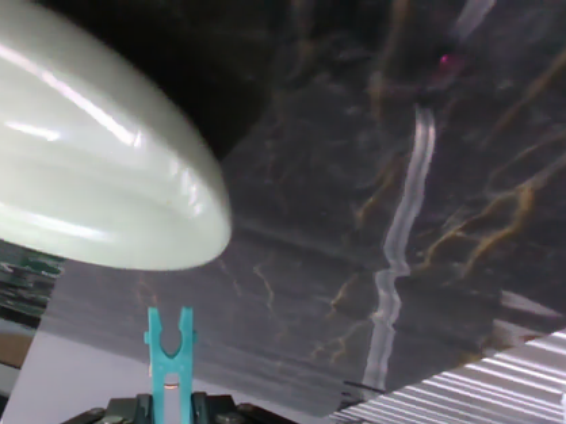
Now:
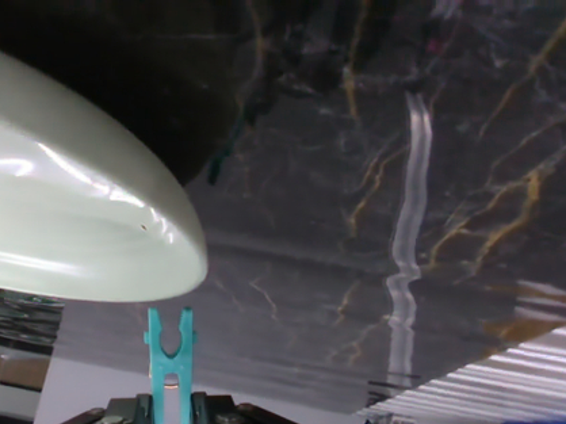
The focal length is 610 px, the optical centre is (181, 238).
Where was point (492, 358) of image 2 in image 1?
[468, 366]
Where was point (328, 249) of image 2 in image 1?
[331, 241]
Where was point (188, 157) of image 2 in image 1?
[225, 139]
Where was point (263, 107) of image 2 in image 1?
[299, 101]
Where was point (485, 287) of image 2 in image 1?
[469, 292]
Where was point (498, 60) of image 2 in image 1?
[502, 83]
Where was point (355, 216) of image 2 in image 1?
[364, 210]
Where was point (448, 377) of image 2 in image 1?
[422, 384]
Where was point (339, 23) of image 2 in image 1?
[378, 34]
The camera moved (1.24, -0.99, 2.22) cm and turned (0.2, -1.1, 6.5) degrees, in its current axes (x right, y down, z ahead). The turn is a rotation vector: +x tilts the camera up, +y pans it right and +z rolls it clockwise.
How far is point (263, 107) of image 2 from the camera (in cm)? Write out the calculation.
Match in image 1: (299, 101)
Lens distortion: small
Corrected for the turn = (299, 101) rotated by (-0.2, 1.1, -6.5) degrees = (295, 90)
Parallax in x = 295 - 263 = 32 px
Pixels from centre = 295 - 181 = 114 px
Depth = (focal length × move right - pixels from centre × move ahead) / parallax = (610 × 1.24 - 114 × 2.22) / 32 = (756.4 - 253.08) / 32 = 503.32 / 32 = 15.7 cm
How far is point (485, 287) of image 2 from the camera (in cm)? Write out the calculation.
Match in image 1: (469, 292)
Lens distortion: small
Corrected for the turn = (469, 292) rotated by (-0.2, 1.1, -6.5) degrees = (488, 261)
Parallax in y = 261 - 287 = -26 px
Pixels from centre = 261 - 238 = 23 px
Depth = (focal length × move down - pixels from centre × move ahead) / parallax = (610 × (-0.99) - 23 × 2.22) / (-26) = (-603.9 - 51.06) / (-26) = -654.96 / (-26) = 25.2 cm
